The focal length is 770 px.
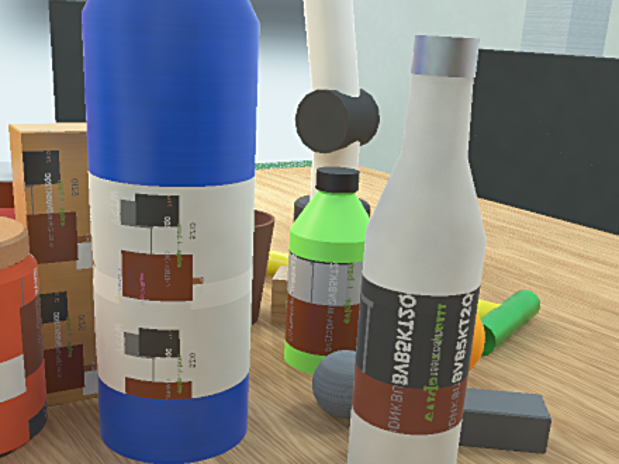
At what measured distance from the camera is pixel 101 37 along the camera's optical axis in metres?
0.37

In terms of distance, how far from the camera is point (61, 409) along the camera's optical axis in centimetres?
46.8

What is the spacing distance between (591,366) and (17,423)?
412mm

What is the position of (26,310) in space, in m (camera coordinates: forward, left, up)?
(0.406, 0.151, -0.042)

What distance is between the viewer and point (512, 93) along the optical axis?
215.3 cm

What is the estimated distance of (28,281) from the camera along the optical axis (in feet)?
1.34

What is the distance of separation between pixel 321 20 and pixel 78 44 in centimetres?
200.2

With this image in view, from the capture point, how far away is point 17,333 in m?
0.40

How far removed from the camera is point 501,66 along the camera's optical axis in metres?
2.18

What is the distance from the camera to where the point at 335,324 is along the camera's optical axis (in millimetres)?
528

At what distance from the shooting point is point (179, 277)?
38.8 cm

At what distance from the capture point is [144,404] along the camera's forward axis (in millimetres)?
406

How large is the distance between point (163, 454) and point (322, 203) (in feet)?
0.66

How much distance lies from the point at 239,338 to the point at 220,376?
0.078 feet

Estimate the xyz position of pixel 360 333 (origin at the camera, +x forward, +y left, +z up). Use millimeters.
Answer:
(391, -26, -53)

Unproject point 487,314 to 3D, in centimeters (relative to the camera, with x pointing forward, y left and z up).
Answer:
(60.7, -14.2, -6.6)
